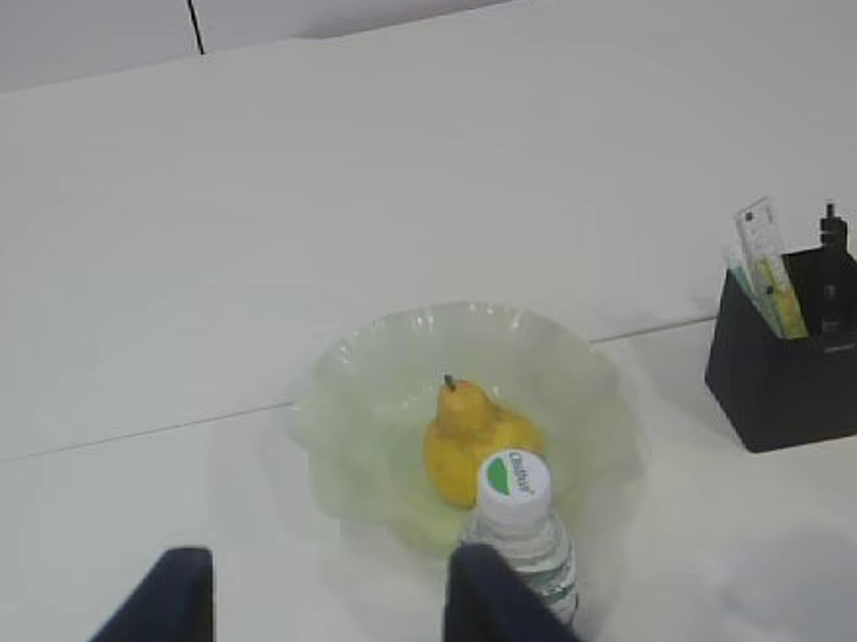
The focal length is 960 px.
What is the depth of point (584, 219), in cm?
82.7
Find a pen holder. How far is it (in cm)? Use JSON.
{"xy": [787, 393], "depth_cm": 58.7}
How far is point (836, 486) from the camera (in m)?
0.600
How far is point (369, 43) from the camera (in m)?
1.112
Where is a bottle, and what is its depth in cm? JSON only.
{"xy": [514, 520], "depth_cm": 41.7}
